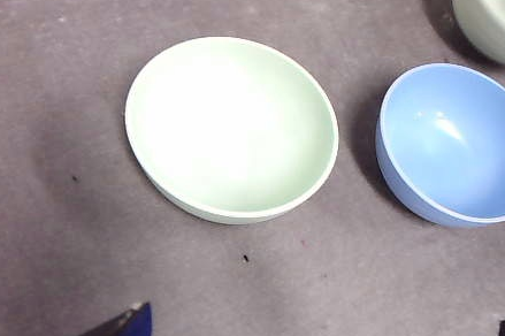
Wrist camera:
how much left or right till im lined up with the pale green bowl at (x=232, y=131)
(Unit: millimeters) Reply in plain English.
Seen from the wrist camera, the pale green bowl at (x=232, y=131) is offset from the fingertips by 72 mm to the left.
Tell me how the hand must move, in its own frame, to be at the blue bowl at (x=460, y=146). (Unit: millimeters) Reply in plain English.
The TCP reaches the blue bowl at (x=460, y=146) after a tool-frame translation of 112 mm to the right, 31 mm down and 323 mm forward.
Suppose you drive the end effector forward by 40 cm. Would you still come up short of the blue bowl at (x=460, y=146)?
No
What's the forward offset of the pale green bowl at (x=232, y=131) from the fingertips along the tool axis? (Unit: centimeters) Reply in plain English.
The approach-axis offset between the TCP and the pale green bowl at (x=232, y=131) is 27.2 cm.
